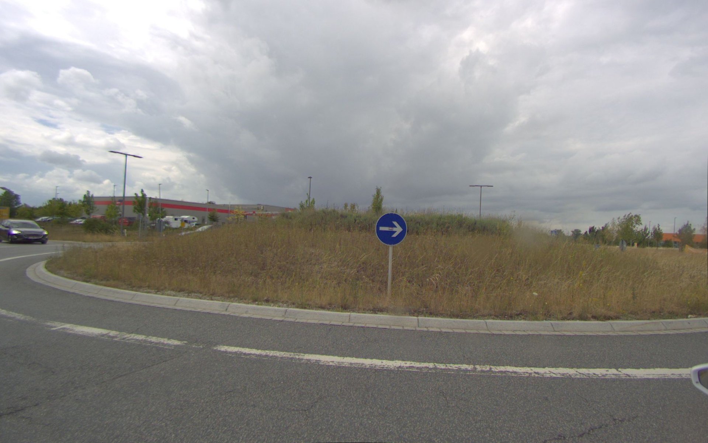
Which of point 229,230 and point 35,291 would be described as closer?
point 35,291

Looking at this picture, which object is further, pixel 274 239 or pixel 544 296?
pixel 274 239

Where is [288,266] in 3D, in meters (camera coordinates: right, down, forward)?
(-1.71, 1.02, 9.05)

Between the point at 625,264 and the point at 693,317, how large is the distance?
5478 millimetres

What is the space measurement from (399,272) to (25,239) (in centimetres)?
2549

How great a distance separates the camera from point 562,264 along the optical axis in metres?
9.20

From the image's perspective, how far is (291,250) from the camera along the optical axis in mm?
9833

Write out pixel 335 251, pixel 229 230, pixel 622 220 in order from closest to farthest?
pixel 335 251 < pixel 229 230 < pixel 622 220

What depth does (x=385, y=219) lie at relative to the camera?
680 centimetres

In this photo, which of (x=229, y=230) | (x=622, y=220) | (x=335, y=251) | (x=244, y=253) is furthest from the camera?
(x=622, y=220)

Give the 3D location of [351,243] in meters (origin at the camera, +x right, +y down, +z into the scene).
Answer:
(-0.17, 0.56, 10.91)

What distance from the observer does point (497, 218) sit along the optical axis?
15.5 m

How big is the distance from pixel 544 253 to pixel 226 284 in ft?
29.4

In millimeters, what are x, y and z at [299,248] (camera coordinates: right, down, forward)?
(-1543, 642, 9904)

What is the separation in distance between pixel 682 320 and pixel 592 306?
1.30 m

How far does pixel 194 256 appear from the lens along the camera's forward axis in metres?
10.1

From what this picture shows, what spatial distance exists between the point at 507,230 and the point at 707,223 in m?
67.5

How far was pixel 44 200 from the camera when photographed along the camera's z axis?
205 feet

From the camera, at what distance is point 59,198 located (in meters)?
71.2

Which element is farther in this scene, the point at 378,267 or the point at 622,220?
the point at 622,220

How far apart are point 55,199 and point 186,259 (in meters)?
72.6

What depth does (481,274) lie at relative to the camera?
27.8 ft

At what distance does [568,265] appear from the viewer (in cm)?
998
